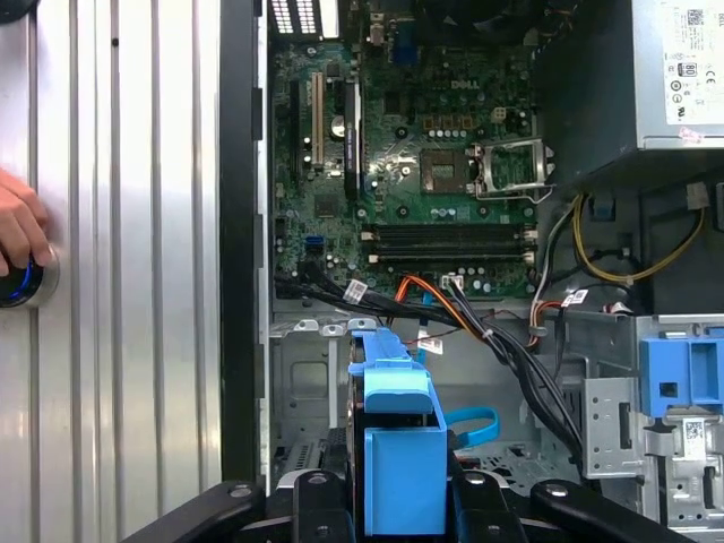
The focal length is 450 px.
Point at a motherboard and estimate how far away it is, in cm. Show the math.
Location: (405, 170)
Edges: (400, 277), (412, 46)
Size in pixels = √((412 − 400)² + (277 − 46)²) = 231 px
Actual size ≈ 21.3 cm
Depth = focal length × actual size / size in pixels = 450 × 21.3 / 231 = 41.5 cm
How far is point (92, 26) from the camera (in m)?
0.44
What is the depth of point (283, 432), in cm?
42.2
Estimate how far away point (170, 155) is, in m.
0.44
